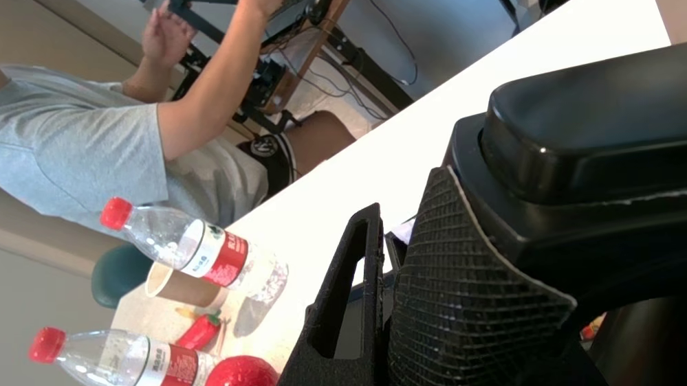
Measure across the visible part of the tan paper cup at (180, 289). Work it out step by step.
Real size ≈ 10.8 cm
Endpoints: (148, 278), (222, 305)
Apparent size = √((222 − 148)² + (305 − 278)²) = 79 px
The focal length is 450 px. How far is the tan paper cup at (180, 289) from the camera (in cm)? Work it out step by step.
Distance from the camera = focal length × real size / apparent size = 450 × 10.8 / 79 = 61.5 cm
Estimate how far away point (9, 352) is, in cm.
156.5
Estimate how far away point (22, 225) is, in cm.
177.6
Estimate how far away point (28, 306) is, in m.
1.66
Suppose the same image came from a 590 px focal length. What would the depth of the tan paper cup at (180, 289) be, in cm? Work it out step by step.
Distance from the camera = focal length × real size / apparent size = 590 × 10.8 / 79 = 80.7 cm
